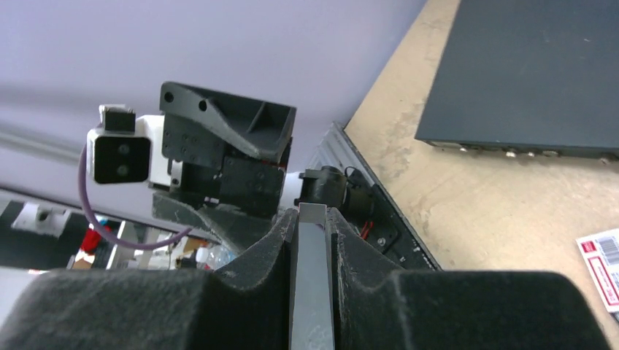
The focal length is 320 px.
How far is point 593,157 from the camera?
1.068 feet

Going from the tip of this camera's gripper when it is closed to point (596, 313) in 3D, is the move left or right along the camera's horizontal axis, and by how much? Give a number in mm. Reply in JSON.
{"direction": "right", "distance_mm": 268}

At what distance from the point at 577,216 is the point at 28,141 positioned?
97.0cm

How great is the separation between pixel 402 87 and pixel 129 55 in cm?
54.5

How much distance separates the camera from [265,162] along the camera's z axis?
253mm

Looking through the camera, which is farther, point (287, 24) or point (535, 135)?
point (287, 24)

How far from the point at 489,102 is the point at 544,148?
0.319ft

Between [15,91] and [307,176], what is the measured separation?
1.981ft

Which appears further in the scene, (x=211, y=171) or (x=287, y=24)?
(x=287, y=24)

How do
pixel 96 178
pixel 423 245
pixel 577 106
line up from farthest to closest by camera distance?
1. pixel 423 245
2. pixel 577 106
3. pixel 96 178

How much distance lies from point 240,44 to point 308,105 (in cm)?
20.7

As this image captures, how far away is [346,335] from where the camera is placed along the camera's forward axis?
0.071 meters

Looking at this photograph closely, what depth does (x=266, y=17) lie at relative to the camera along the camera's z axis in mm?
633

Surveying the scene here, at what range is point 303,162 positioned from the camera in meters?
0.869

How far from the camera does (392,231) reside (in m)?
0.536

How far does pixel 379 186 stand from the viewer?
0.603 metres

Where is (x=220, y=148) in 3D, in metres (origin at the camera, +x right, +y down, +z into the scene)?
(-0.074, -0.025, 0.249)

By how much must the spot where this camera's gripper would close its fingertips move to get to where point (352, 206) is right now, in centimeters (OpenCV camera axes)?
(6.6, 3.1, 41.1)

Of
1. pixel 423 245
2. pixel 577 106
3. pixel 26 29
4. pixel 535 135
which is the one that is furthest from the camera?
pixel 26 29

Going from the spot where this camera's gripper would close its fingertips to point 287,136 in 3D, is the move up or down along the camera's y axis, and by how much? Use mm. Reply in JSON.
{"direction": "up", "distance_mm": 44}

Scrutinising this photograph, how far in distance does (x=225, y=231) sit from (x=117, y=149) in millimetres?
118

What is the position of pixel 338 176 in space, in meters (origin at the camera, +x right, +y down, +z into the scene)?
(0.038, -0.006, 0.528)

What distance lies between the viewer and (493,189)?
16.42 inches

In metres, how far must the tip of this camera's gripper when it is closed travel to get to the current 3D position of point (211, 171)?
0.151

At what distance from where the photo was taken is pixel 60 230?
3.321 ft

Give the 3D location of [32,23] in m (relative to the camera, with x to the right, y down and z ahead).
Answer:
(-0.501, -0.277, 0.556)

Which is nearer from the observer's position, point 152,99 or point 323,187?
point 323,187
